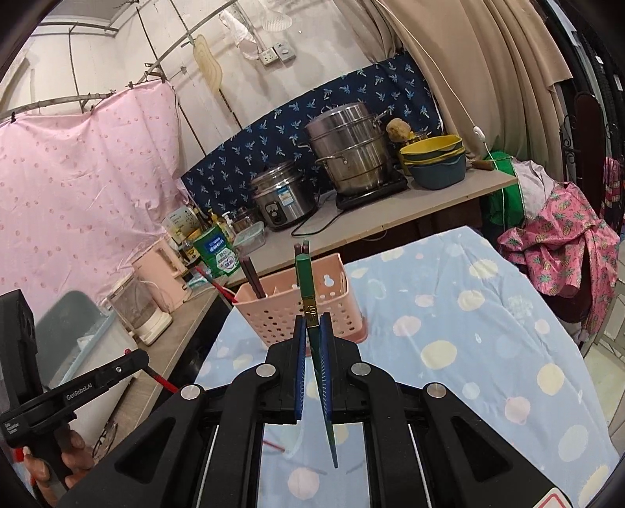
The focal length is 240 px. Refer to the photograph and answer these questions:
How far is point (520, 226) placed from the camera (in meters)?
0.643

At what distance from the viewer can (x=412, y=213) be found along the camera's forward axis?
2.147 feet

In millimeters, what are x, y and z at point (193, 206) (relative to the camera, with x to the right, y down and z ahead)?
(-752, -303, 1394)

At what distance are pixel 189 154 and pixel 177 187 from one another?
0.800ft

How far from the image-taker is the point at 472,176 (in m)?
0.681

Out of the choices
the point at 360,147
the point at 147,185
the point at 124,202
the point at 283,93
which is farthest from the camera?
the point at 283,93

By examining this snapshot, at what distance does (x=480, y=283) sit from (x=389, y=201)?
0.508 meters

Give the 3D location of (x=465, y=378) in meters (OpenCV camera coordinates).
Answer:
(0.196, 0.157, 0.235)

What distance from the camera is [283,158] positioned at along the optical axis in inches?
46.20

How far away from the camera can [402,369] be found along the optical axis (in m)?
0.299

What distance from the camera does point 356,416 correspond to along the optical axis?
59mm

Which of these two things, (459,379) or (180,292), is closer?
(459,379)

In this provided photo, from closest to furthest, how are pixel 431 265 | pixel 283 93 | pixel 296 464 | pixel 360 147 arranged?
1. pixel 296 464
2. pixel 431 265
3. pixel 360 147
4. pixel 283 93

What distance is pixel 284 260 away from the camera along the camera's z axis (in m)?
0.773

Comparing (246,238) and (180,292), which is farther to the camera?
(246,238)

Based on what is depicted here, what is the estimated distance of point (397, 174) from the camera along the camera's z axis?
0.875 m

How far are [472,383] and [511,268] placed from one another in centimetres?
24.7

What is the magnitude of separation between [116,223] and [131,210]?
0.131 m

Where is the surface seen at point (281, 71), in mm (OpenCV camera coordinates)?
(-169, -983, 1031)

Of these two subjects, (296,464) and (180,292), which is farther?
(180,292)

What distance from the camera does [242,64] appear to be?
1015 millimetres

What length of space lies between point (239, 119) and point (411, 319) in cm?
131.5

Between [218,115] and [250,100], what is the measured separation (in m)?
0.212
